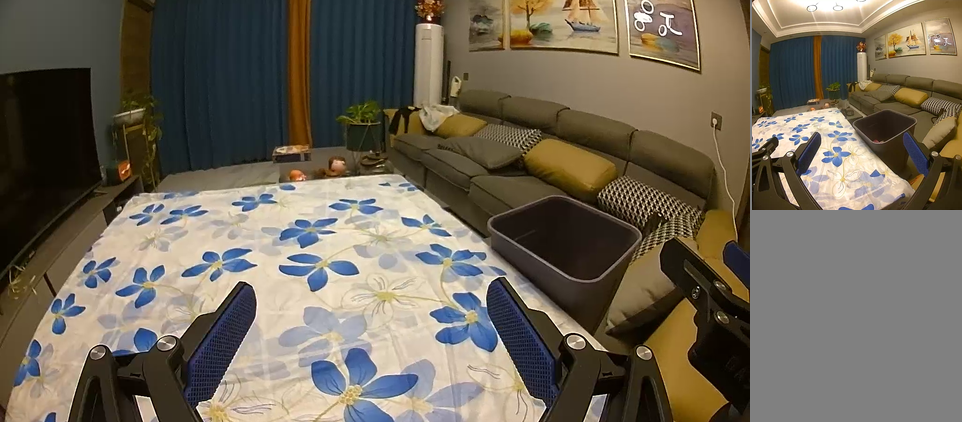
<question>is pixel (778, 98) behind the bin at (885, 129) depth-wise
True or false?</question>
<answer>true</answer>
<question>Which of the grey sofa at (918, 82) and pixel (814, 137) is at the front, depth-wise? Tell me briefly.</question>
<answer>pixel (814, 137)</answer>
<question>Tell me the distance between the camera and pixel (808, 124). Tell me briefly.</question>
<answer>Close to 0.52 meters.</answer>
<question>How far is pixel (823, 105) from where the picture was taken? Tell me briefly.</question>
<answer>1.64 meters.</answer>
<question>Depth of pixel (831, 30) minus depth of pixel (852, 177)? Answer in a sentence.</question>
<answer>Pixel (831, 30) is farther by 2.18 meters.</answer>
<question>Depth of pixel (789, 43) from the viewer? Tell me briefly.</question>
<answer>Somewhere near 2.27 meters.</answer>
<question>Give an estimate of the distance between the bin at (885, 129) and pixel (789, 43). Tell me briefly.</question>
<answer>roughly 3.70 meters</answer>
